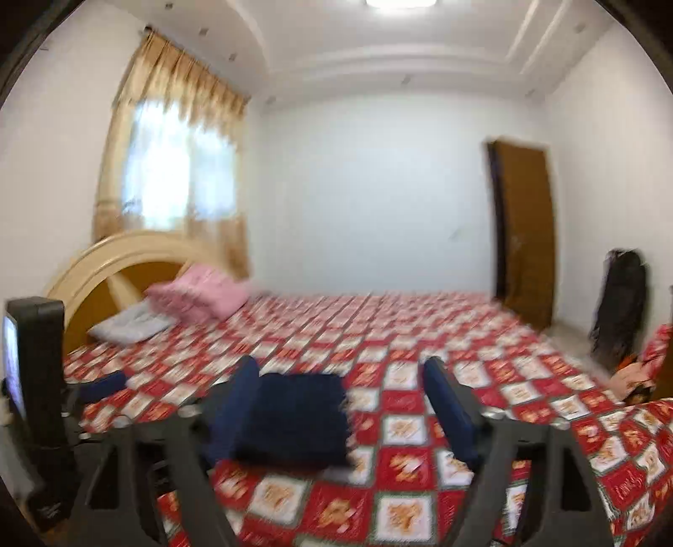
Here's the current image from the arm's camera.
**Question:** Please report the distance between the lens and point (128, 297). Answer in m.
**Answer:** Close to 1.070 m.

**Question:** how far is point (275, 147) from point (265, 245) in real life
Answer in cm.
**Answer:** Close to 112.1 cm.

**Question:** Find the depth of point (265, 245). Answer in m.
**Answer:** Roughly 2.614 m from the viewpoint.

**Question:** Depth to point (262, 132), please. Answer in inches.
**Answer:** It's about 98.5 in away.

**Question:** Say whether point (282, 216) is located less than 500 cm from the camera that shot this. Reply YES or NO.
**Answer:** YES

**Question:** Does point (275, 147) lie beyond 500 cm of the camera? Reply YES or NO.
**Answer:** NO

